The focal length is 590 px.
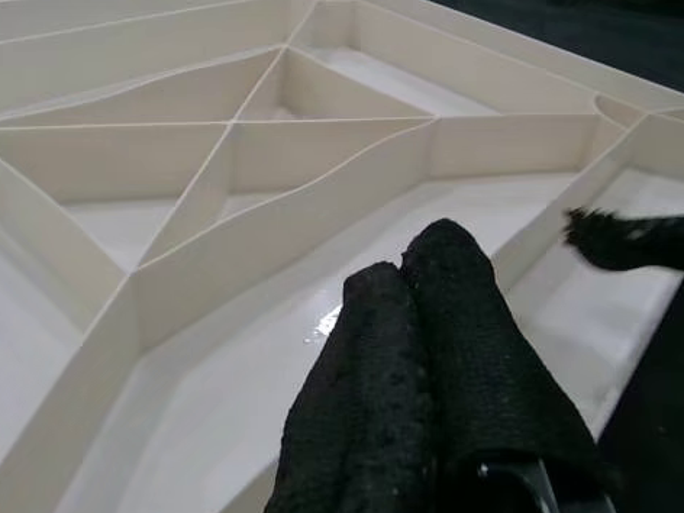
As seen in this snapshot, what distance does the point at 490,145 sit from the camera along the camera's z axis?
0.940ft

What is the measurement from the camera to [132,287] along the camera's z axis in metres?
0.170

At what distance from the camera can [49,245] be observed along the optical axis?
205 mm

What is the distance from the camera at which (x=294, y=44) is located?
1.317ft

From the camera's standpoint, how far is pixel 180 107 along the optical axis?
0.293 meters

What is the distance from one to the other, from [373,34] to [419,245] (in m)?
0.358

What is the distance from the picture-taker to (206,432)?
0.544 ft

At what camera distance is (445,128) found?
0.266 metres

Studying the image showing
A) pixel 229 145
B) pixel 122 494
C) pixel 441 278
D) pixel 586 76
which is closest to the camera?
pixel 441 278

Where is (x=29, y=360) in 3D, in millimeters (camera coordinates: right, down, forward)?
(-89, 30, 175)

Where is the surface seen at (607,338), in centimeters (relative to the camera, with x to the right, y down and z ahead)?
(9.2, 2.8, 20.3)

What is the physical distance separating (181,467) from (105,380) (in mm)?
31

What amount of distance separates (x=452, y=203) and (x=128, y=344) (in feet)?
0.486

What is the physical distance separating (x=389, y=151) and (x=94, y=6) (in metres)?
0.206

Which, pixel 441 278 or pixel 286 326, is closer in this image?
pixel 441 278

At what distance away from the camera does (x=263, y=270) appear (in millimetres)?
209

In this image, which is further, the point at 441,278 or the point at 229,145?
the point at 229,145

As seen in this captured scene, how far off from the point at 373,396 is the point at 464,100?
34.3 centimetres

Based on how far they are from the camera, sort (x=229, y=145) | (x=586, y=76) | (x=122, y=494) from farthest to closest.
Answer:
(x=586, y=76), (x=229, y=145), (x=122, y=494)

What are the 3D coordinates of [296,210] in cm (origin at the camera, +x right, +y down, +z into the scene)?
(-1.6, -1.6, 21.4)

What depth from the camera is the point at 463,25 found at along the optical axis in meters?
0.391

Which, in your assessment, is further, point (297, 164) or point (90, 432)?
point (297, 164)
